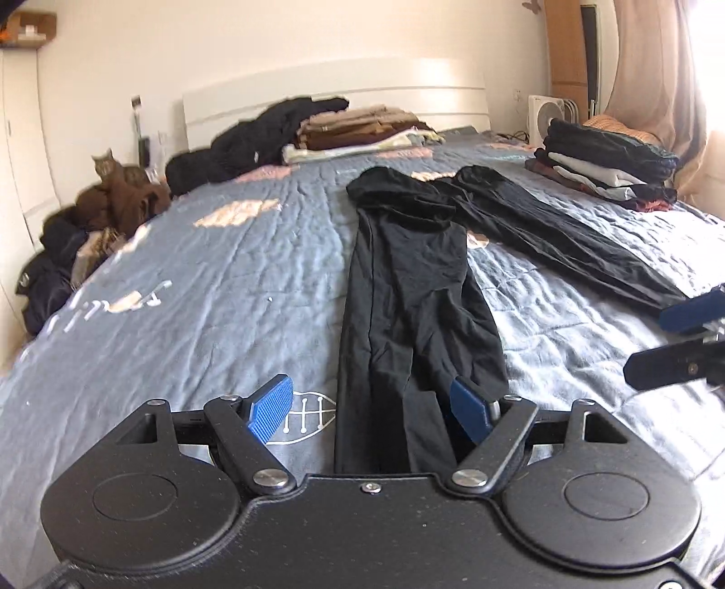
Please give distance of the surface at (100, 262) from the black trousers at (408, 290). Measure in centimeters.
Answer:
I get 99.4 cm.
Please give distance of the surface at (222, 28) from the surface at (497, 474). Measure in centimeters.
Answer:
I get 209.0 cm.
Please give distance of the surface at (358, 313) from the surface at (444, 101). Measure in centimeters.
Answer:
I get 172.6 cm.
Please give distance of the surface at (487, 316) from the surface at (559, 88). Measure in centimeters.
Answer:
I get 208.3 cm.
i need the depth for the black trousers at (408, 290)
Measure in centimeters.
Answer:
The camera is 37.7 cm from the black trousers at (408, 290).
Tell me which of the surface at (222, 28) and the surface at (487, 316) is more distant from the lens.
Answer:
Probably the surface at (222, 28).
Range to the surface at (100, 262) (centimeters)?
Answer:
Somewhere near 80.5 cm.
camera-to-surface at (358, 313) minus camera-to-surface at (497, 474) (centimeters)?
Answer:
I'd say 29.2 cm.
